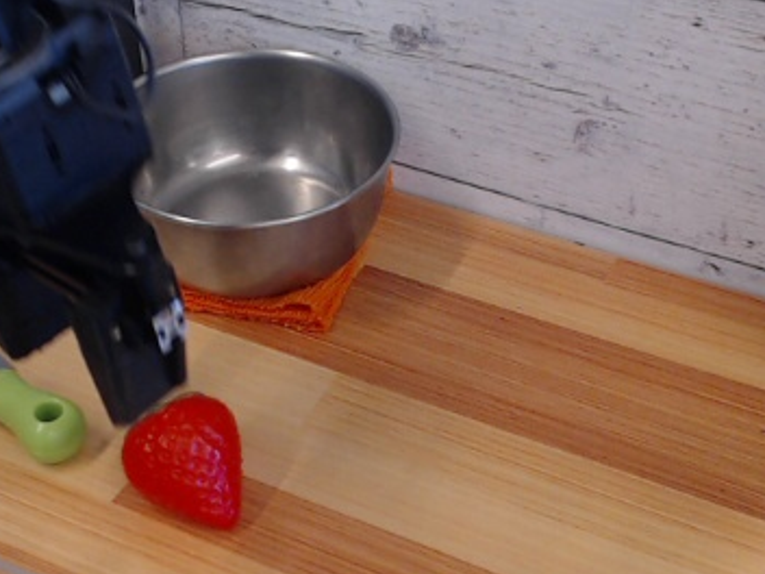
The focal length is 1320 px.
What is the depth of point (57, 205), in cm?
35.2
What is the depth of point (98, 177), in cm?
36.0
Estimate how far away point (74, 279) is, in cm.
36.3
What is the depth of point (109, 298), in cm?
34.6
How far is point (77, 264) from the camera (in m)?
0.366
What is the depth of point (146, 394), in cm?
38.1
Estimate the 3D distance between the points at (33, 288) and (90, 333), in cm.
6.5
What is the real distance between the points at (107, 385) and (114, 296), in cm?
3.4
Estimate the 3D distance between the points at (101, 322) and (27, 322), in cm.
7.6
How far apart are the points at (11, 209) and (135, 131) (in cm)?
4.2
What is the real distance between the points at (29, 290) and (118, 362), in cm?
6.9
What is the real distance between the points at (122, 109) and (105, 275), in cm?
4.6
